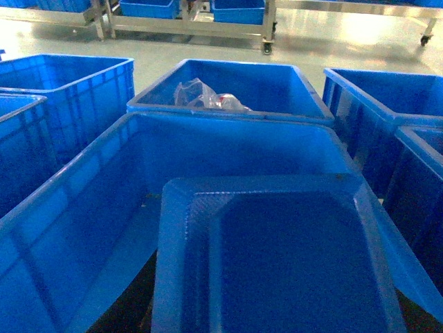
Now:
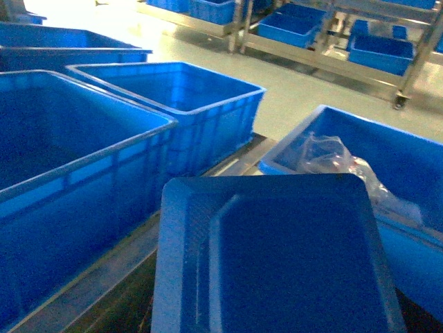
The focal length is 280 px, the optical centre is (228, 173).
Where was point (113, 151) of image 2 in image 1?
out of view
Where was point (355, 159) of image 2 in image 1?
[222, 95]
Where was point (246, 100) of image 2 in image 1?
[116, 72]
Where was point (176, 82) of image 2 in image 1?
[45, 75]
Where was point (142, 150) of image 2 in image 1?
[19, 127]
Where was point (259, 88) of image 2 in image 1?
[126, 59]
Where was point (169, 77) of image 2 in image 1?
[34, 72]
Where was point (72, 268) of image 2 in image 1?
out of view
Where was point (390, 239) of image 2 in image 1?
[231, 127]
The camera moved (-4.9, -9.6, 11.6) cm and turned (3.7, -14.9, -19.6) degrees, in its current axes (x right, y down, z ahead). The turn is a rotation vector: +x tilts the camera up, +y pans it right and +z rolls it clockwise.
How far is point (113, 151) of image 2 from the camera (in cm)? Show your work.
Match in image 1: out of view, so can't triangulate
Depth by eye ~ 33.9 cm
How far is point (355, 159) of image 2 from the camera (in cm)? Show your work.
Match in image 1: (222, 95)
Lens distortion: small
Without the rotation = (222, 95) rotated by (-3.7, 14.9, 19.6) degrees = (319, 126)
Shift in x = 319 - 355 = -36 px
Pixels from centre = 319 - 228 = 91 px
Depth = (focal length * move right - pixels from centre * move ahead) / shift = (280 * (-4.9) - 91 * 11.6) / (-36) = (-1372 - 1055.6) / (-36) = -2427.6 / (-36) = 67.4 cm
